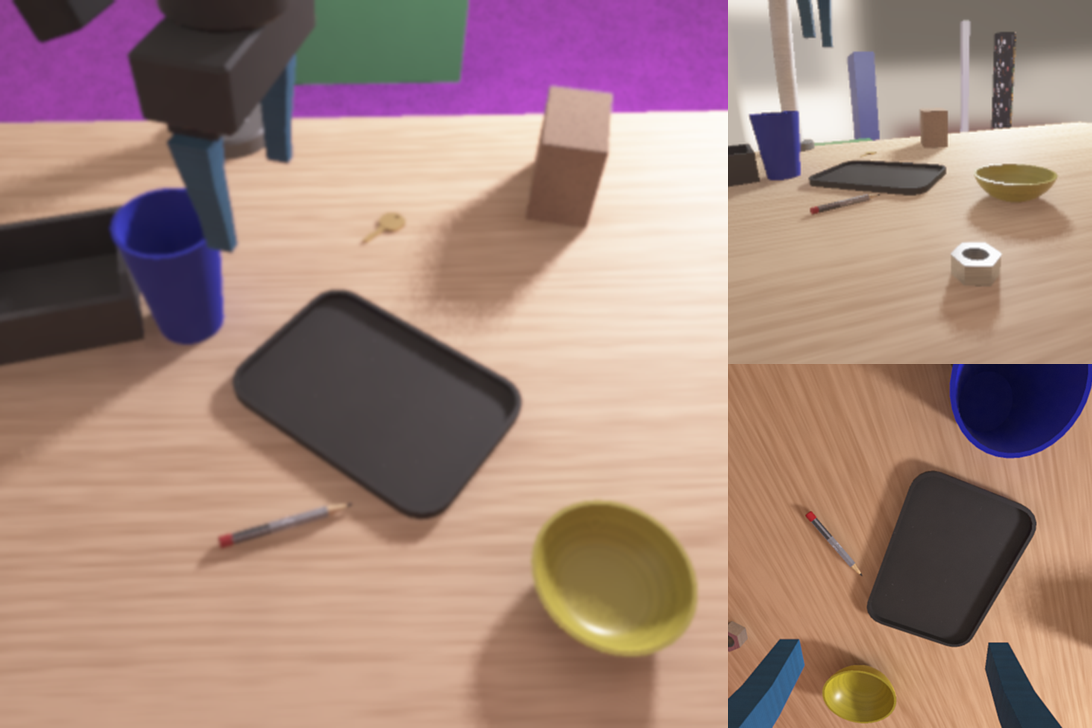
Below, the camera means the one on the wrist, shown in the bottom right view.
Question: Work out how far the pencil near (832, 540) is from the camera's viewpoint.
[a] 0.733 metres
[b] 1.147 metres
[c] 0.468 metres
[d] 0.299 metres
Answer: d

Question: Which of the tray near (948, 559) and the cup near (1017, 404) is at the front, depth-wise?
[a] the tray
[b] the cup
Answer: b

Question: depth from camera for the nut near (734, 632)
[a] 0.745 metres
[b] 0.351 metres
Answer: b

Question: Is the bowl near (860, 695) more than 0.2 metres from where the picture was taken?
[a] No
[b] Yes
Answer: b

